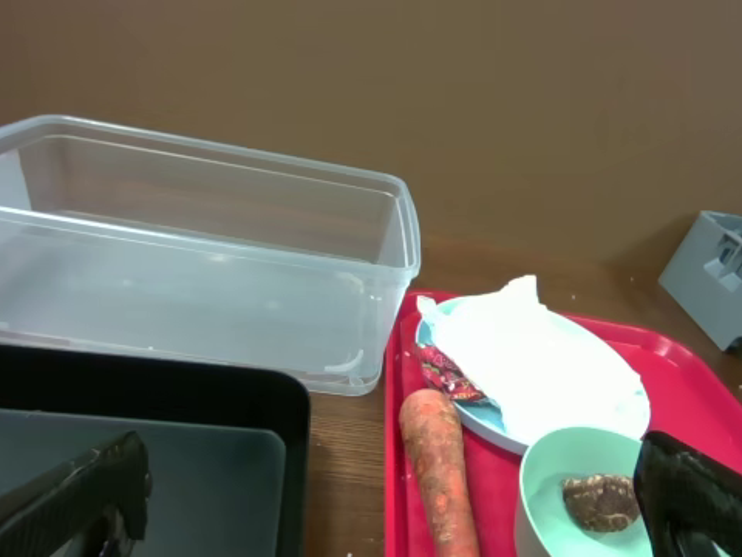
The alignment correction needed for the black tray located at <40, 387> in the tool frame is 0.203 m to the left and 0.108 m down.
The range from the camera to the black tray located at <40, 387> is 0.284 m.
